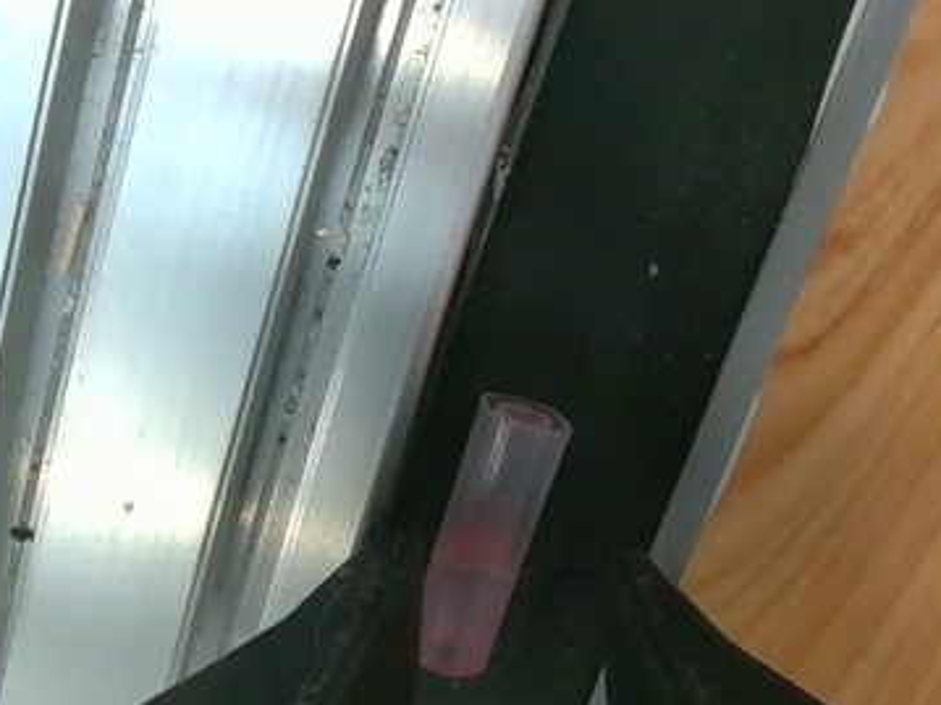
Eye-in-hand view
Give a pixel on the pink-tinted translucent pen cap, and its distance along the optical axis in millimetres. Answer: (491, 535), 153 mm
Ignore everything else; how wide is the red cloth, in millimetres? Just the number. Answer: No red cloth in view.
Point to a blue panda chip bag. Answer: Blue panda chip bag not visible.
